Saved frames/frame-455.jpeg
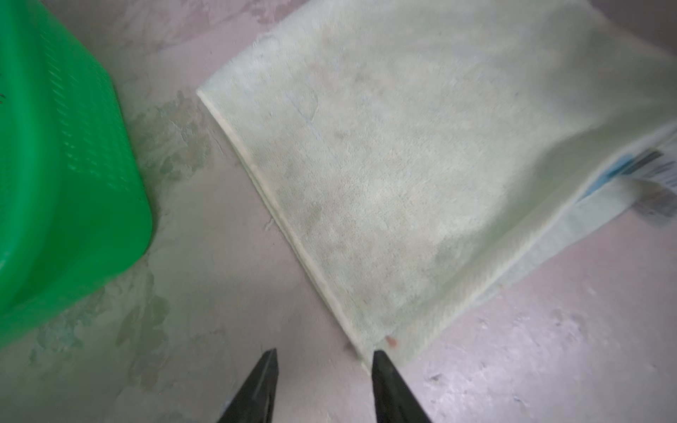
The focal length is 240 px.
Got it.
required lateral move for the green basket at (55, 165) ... left
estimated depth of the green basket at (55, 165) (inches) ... 4.1
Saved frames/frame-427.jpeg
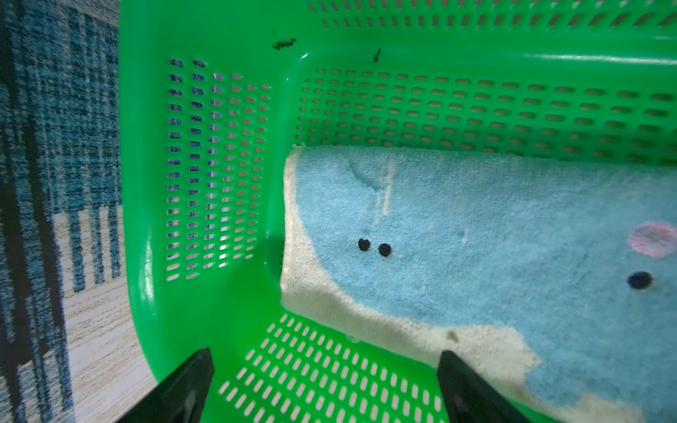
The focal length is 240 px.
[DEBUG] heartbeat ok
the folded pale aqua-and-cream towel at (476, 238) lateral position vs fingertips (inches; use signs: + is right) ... +3.3
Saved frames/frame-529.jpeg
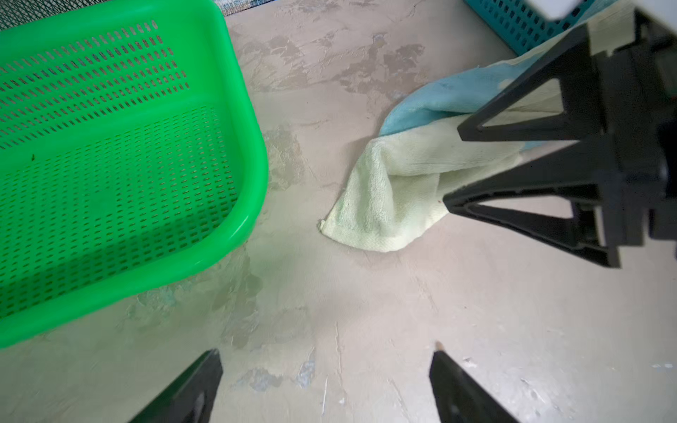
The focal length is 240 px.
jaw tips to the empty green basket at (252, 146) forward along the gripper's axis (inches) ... 3.9
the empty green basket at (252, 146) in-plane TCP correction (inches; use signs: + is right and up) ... [-1.8, +1.9]
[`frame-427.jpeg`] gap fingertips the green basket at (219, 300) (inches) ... 4.7
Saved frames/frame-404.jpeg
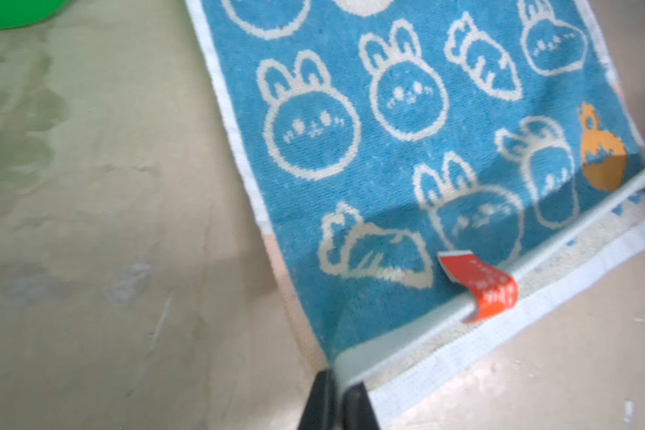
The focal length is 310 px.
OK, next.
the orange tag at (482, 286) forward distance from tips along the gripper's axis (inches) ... 1.8
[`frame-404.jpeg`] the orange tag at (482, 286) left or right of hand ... right
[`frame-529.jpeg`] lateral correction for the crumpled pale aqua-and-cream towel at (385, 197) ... right
